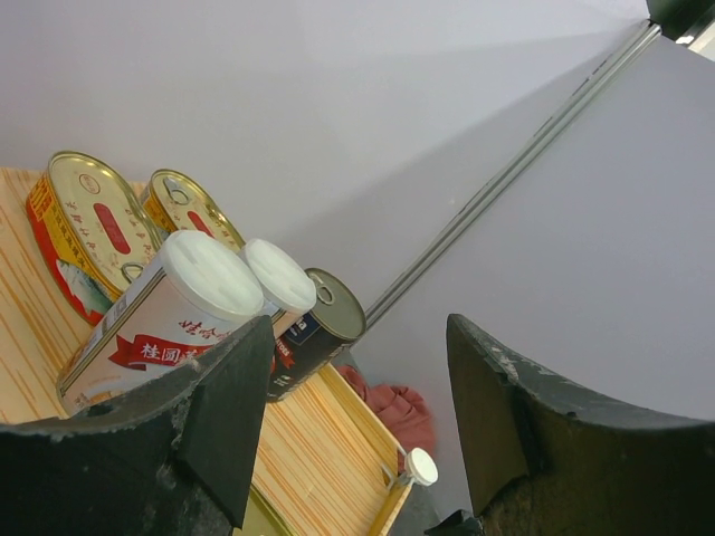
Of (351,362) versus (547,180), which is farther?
(351,362)

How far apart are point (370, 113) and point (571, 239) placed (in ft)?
1.653

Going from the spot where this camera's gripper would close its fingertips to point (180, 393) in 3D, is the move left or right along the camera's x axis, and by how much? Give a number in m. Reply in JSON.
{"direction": "left", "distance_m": 0.033}

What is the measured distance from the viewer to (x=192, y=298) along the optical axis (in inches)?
8.86

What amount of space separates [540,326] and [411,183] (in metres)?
0.396

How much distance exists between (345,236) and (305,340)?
518 mm

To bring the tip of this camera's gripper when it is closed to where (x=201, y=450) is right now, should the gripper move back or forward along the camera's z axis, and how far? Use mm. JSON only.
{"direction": "back", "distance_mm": 67}

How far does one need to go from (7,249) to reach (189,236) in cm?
15.4

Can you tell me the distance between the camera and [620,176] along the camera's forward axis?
852 mm

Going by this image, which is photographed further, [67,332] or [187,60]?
[187,60]

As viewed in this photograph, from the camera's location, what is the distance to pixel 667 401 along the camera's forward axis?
2.474 feet

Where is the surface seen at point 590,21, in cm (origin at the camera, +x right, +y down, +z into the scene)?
(40.1, -43.5, 76.3)

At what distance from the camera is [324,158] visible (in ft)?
2.242

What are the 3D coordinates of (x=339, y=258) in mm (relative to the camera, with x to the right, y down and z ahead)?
(-52, -18, 894)

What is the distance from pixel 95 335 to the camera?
9.85 inches

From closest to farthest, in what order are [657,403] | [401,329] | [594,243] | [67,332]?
[67,332] → [657,403] → [594,243] → [401,329]

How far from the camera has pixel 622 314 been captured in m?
0.815

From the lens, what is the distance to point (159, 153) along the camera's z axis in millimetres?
549

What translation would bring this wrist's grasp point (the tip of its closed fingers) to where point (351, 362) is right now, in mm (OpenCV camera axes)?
(-30, 220, 948)

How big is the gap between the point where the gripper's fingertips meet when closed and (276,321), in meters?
0.161

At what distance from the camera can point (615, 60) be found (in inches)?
33.90

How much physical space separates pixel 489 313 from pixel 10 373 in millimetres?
863

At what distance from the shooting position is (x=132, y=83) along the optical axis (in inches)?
18.81

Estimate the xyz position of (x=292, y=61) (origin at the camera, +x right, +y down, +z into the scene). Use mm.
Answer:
(-91, -258, 544)

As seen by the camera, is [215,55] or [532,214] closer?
[215,55]

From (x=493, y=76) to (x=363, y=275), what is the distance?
480 mm

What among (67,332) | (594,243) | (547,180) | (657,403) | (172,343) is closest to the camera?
(172,343)
